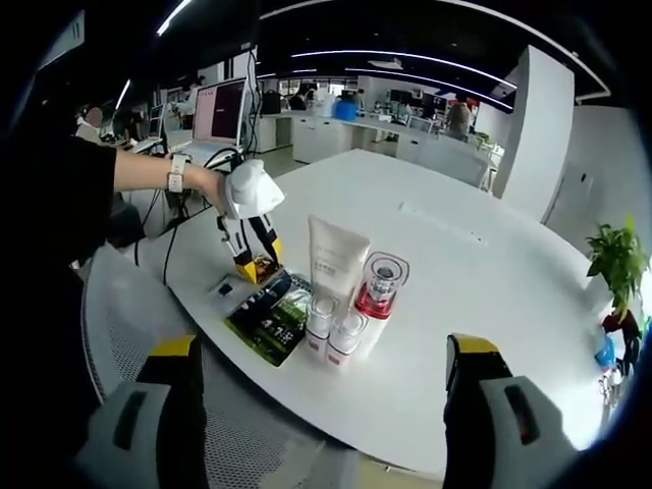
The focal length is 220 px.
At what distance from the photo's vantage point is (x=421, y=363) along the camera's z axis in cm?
25.1

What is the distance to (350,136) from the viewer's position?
2681 millimetres

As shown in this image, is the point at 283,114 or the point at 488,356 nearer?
the point at 488,356

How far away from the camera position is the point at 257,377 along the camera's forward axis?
230 millimetres

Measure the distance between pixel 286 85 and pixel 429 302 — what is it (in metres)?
5.984

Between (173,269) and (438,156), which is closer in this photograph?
(173,269)

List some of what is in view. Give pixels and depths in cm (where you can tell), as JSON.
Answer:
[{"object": "potted plant", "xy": [616, 260]}, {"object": "laptop", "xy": [219, 110], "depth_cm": 55.0}, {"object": "white tube", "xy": [334, 260], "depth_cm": 19.2}]

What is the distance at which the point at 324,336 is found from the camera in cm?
20.3

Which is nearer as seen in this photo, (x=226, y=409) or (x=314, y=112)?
(x=226, y=409)

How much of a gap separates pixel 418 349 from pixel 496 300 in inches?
9.41

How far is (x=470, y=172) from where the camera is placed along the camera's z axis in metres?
0.947

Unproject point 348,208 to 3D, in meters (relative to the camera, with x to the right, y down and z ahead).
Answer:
(0.068, -0.098, 0.586)

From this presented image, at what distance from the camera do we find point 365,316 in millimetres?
185

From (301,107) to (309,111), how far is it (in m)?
0.804

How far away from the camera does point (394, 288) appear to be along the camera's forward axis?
0.173 metres

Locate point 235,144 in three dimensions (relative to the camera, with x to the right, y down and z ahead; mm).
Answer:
(-265, -300, 559)

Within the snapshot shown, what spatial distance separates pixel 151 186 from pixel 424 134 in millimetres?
2912

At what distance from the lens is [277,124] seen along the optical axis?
3.379m
